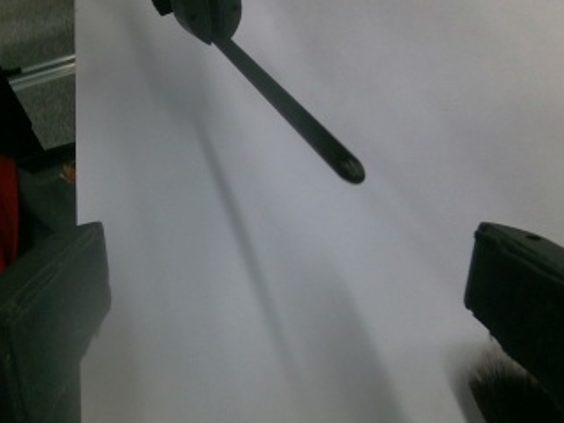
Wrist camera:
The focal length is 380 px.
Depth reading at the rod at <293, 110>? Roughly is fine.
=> 4 inches.
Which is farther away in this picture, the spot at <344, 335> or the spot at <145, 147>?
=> The spot at <145, 147>.
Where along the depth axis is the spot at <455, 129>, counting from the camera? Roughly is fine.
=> 8 inches.
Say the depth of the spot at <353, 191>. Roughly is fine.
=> 8 inches.
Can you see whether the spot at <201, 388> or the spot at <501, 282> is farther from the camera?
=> The spot at <201, 388>.
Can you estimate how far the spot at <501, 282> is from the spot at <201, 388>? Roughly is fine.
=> 5 inches.
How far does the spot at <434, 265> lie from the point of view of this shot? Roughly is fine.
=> 7 inches.
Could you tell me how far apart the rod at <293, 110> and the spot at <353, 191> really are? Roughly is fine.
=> 4 inches.
